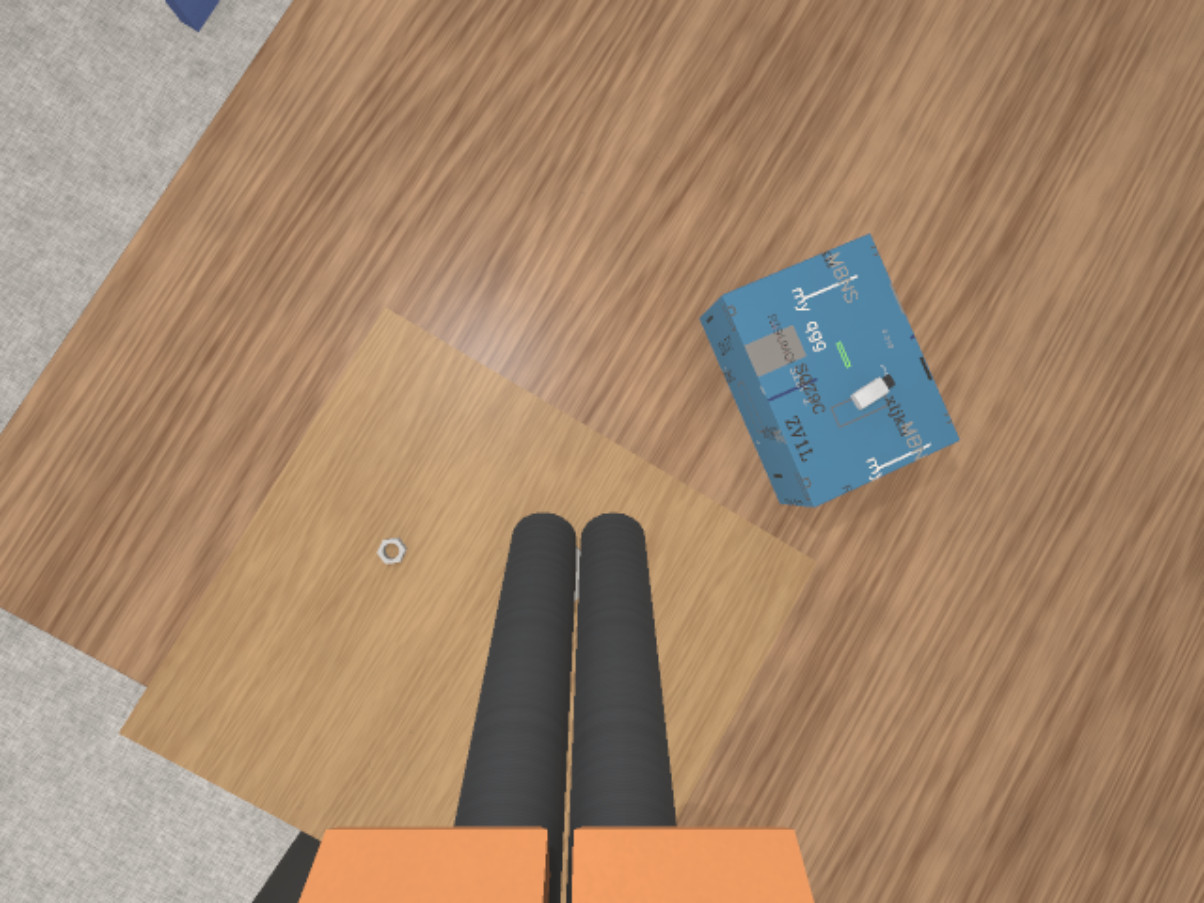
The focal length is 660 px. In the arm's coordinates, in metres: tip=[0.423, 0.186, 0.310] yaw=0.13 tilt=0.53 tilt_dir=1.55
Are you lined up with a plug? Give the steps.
Plug: pixel (871, 392)
Where the gripper would land: (551, 497)
Offset right in the picture ≈ 0.199 m
Offset up in the picture ≈ 0.068 m
Picture right, in the arm's axes = (cos(yaw), sin(yaw)) = (cos(0.13), sin(0.13)) = (0.992, 0.130)
Picture up, in the arm's axes = (-sin(yaw), cos(yaw)) = (-0.130, 0.992)
Move = offset right × picture right + offset up × picture up = 0.199 × (0.992, 0.130) + 0.068 × (-0.130, 0.992) = (0.189, 0.093) m
New position = tip + move = (0.423, 0.186) + (0.189, 0.093) = (0.612, 0.279) m
Length of the move = √(0.189² + 0.093²) = 0.211 m
Lined up (within 0.02 m)? 0.211 ≥ 0.02, so no
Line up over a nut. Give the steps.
Nut: pixel (390, 559)
Where the gripper would land: (551, 497)
Offset right in the picture ≈ -0.108 m
Offset up in the picture ≈ -0.041 m
Picture right, in the arm's axes = (cos(yaw), sin(yaw)) = (cos(0.13), sin(0.13)) = (0.992, 0.130)
Picture up, in the arm's axes = (-sin(yaw), cos(yaw)) = (-0.130, 0.992)
Move = offset right × picture right + offset up × picture up = -0.108 × (0.992, 0.130) + (-0.041) × (-0.130, 0.992) = (-0.102, -0.055) m
New position = tip + move = (0.423, 0.186) + (-0.102, -0.055) = (0.321, 0.131) m
Length of the move = √((-0.102)² + (-0.055)²) = 0.116 m
Lined up already (within 0.02 m)? 0.116 ≥ 0.02, so no
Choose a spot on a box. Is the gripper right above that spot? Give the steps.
Box: pixel (815, 367)
Where the gripper would land: (551, 497)
Offset right in the picture ≈ 0.166 m
Offset up in the picture ≈ 0.084 m
Picture right, in the arm's axes = (cos(yaw), sin(yaw)) = (cos(0.13), sin(0.13)) = (0.992, 0.130)
Picture up, in the arm's axes = (-sin(yaw), cos(yaw)) = (-0.130, 0.992)
Move = offset right × picture right + offset up × picture up = 0.166 × (0.992, 0.130) + 0.084 × (-0.130, 0.992) = (0.154, 0.105) m
New position = tip + move = (0.423, 0.186) + (0.154, 0.105) = (0.577, 0.291) m
Length of the move = √(0.154² + 0.105²) = 0.186 m
Lined up (within 0.02 m)? 0.186 ≥ 0.02, so no
